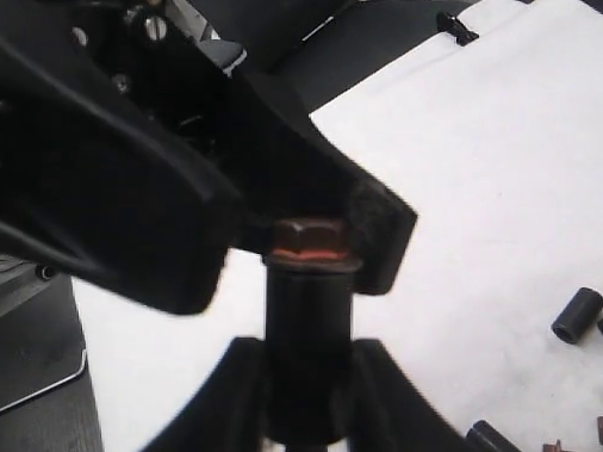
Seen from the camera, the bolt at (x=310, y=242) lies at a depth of 11.0 cm.
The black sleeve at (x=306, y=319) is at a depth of 10.8 cm.
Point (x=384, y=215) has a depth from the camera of 12.4 cm.
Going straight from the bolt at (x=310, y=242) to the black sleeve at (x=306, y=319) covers 1.4 cm.
